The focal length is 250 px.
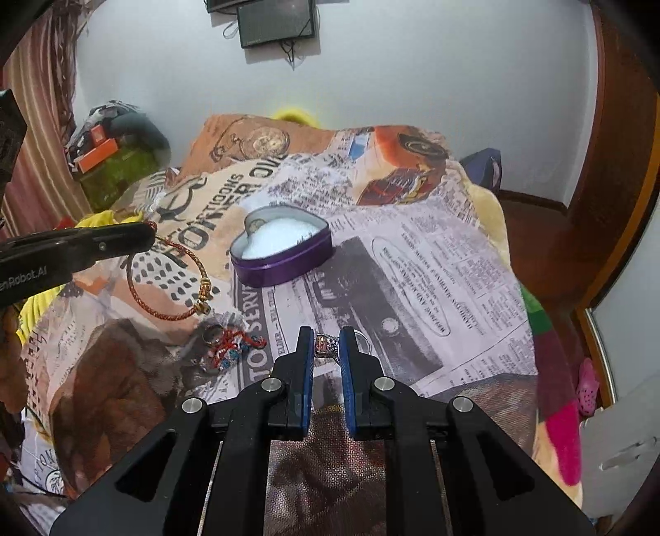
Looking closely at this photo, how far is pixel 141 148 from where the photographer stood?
1.244m

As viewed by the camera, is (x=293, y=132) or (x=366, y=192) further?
(x=293, y=132)

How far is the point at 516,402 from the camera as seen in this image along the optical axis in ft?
0.412

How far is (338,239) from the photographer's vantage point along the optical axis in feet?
0.921

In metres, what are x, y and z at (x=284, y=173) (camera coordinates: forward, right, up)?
(0.376, -0.058, 0.155)

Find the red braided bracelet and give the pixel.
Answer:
[164,285]

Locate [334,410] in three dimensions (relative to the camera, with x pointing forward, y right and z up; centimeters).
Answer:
(14.1, 0.8, -8.5)

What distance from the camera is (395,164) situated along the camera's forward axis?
0.531m

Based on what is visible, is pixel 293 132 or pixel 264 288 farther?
pixel 293 132

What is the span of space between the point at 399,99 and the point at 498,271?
130.8cm

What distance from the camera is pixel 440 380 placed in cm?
14.7

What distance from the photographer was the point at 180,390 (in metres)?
0.154

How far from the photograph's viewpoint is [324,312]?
20.5 centimetres

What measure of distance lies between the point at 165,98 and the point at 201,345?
1767mm

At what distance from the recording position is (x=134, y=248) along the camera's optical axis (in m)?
0.125

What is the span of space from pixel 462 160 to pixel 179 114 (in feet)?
5.820

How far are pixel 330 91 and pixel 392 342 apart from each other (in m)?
1.403

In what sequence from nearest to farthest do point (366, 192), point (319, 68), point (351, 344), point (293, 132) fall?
point (351, 344) < point (366, 192) < point (293, 132) < point (319, 68)

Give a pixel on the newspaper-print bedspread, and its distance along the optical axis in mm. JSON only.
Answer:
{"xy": [433, 268], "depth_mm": 230}

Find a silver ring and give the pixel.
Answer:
[325, 345]

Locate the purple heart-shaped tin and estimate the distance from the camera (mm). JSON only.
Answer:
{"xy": [282, 248], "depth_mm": 246}
